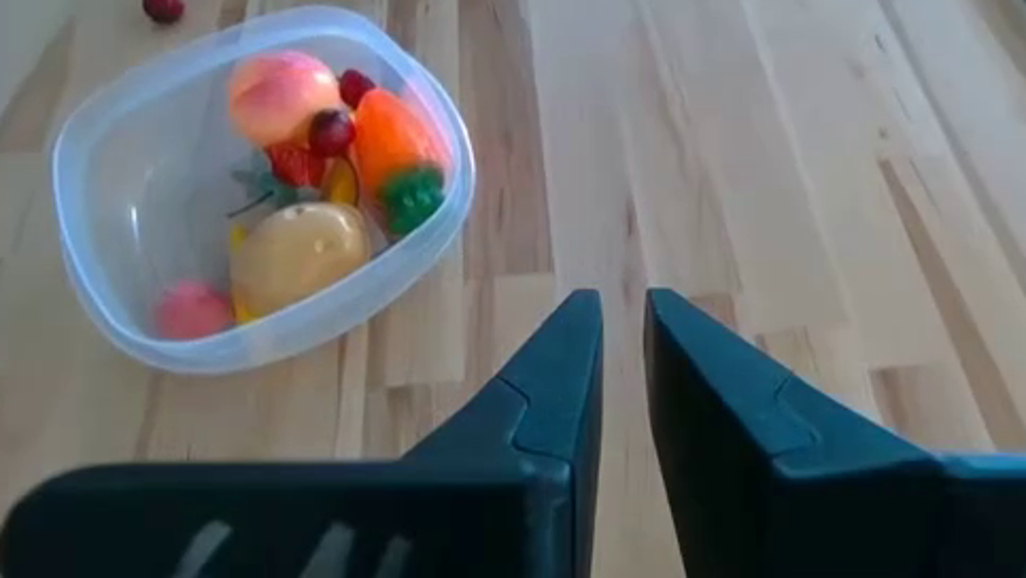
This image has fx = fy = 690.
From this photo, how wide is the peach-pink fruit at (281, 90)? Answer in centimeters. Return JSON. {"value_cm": 5.2}
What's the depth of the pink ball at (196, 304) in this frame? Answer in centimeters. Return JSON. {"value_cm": 29.0}
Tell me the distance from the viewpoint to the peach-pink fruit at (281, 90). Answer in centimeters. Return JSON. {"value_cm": 33.3}
